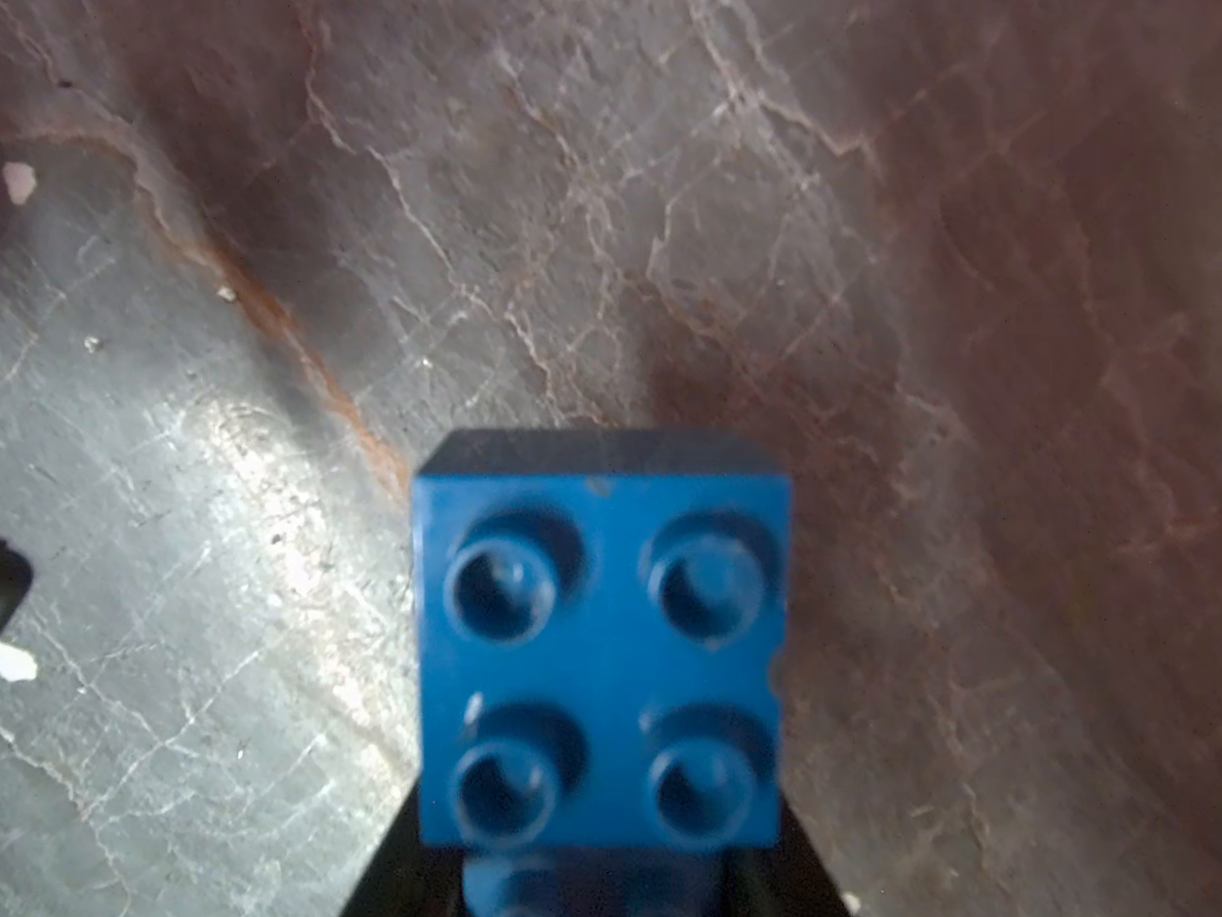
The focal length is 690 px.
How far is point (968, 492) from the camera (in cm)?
12.4
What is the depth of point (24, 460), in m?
0.120
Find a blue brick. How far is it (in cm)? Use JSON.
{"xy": [600, 546], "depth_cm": 5.8}
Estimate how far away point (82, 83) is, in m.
0.114
